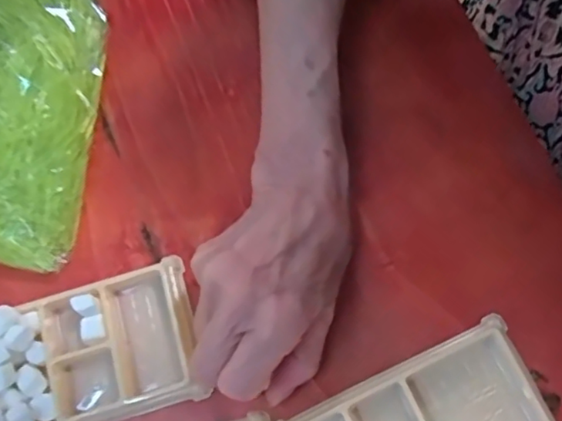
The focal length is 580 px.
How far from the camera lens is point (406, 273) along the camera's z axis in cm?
32.1

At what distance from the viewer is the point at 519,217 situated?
0.320 metres

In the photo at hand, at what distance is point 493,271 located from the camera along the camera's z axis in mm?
310

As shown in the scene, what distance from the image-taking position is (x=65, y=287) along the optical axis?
0.343 meters

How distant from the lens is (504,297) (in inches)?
11.93

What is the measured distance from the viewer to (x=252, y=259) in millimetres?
282

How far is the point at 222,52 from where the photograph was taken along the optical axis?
1.272 feet

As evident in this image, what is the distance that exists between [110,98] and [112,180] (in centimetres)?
5.2

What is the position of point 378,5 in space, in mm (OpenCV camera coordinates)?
(65, -131, 387)

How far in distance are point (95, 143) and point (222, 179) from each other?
0.081 m

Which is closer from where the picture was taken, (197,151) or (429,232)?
(429,232)

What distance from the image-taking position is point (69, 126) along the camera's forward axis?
1.190 ft

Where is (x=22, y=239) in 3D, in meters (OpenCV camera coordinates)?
(-0.139, 0.018, 0.343)

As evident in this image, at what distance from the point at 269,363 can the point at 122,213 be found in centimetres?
14.0

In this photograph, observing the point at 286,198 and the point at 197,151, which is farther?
the point at 197,151

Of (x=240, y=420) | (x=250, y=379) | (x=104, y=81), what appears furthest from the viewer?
(x=104, y=81)

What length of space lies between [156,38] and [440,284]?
0.237 m

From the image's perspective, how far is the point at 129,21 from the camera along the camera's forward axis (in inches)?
15.87

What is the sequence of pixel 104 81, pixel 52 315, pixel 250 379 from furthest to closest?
pixel 104 81
pixel 52 315
pixel 250 379

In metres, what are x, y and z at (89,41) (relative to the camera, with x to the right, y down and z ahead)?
(-0.114, -0.101, 0.391)

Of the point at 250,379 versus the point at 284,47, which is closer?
the point at 250,379

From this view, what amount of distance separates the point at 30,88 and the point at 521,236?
28.8cm

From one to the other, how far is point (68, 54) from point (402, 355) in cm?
26.6
